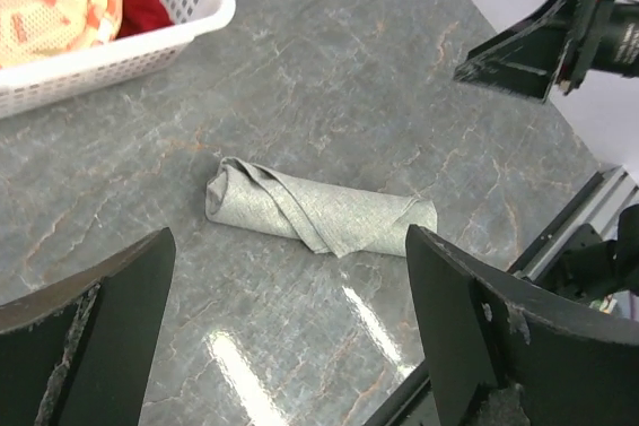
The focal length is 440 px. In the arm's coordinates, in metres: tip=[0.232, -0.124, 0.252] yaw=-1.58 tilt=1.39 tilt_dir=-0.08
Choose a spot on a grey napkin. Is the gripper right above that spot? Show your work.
Grey napkin: at (341, 220)
Spot straight below the gripper: (172, 343)
Error right in the picture: about 0.135 m
Error up in the picture: about 0.112 m
Picture right, in the arm's axes = (cos(yaw), sin(yaw)) = (cos(-1.58), sin(-1.58)) = (-0.009, -1.000)
Picture up, in the arm's axes = (-sin(yaw), cos(yaw)) = (1.000, -0.009)
Move = error right * picture right + error up * picture up = 0.135 * (-0.009, -1.000) + 0.112 * (1.000, -0.009) = (0.111, -0.136) m
New position = tip + move = (0.232, -0.124) + (0.111, -0.136) = (0.343, -0.260) m
Length of the move = sqrt(0.111^2 + (-0.136)^2) = 0.176 m
Lined up (within 0.02 m)? 0.176 >= 0.02, so no
